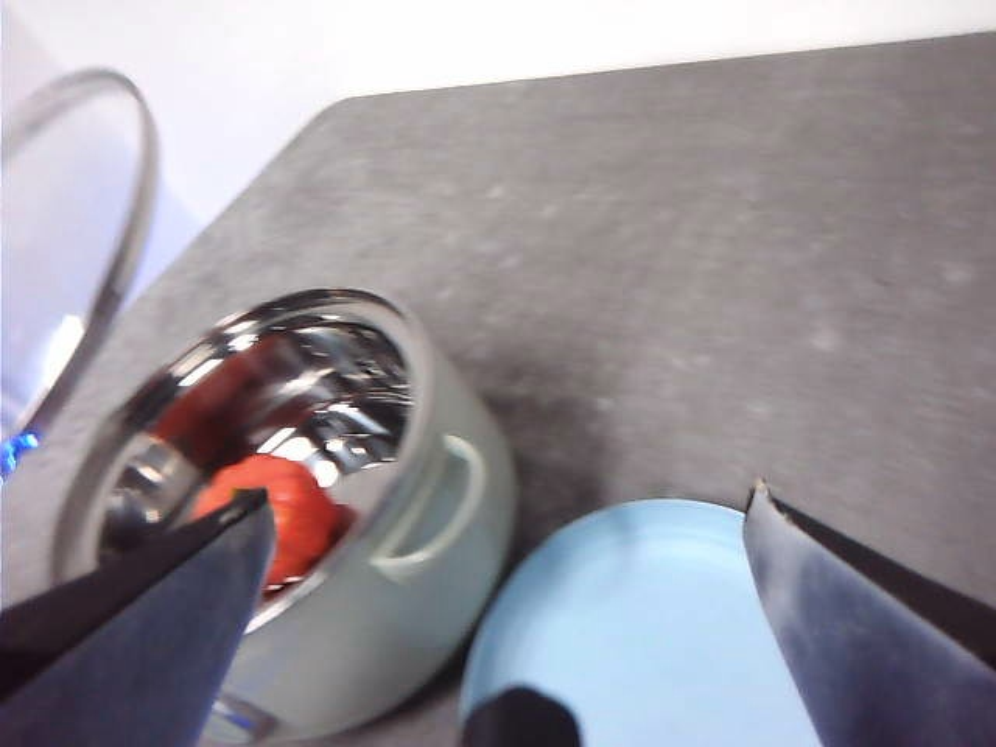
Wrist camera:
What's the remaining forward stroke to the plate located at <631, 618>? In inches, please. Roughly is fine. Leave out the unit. 7
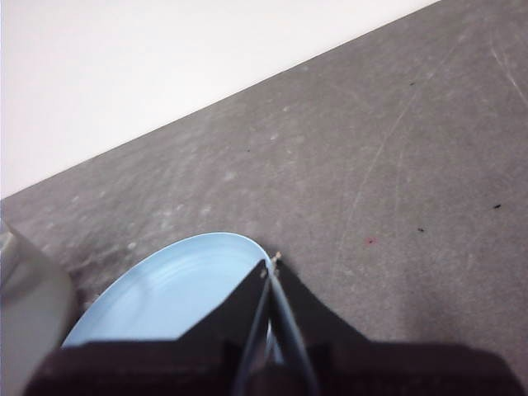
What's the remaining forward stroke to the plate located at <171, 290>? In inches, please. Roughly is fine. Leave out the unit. 7
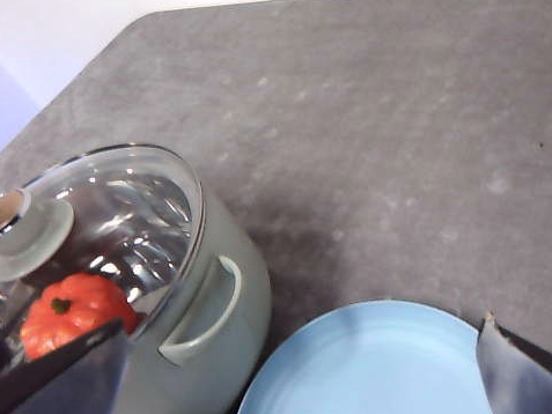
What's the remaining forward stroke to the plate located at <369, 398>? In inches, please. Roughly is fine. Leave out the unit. 7
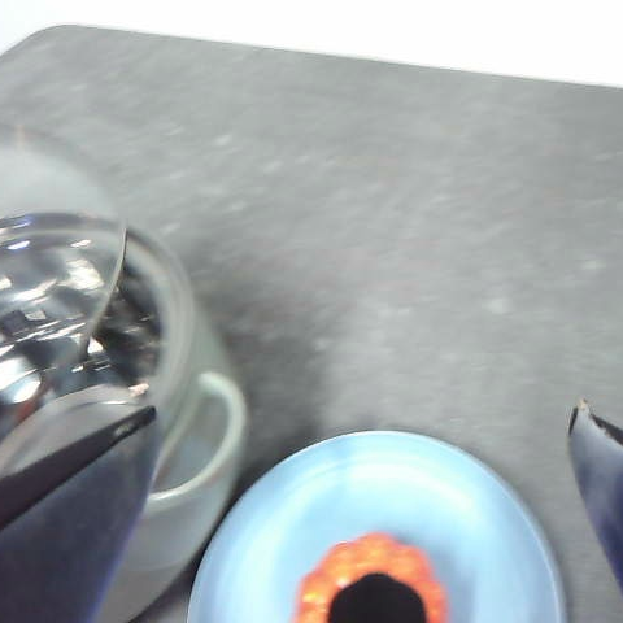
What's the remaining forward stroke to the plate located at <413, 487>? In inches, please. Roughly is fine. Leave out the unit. 8
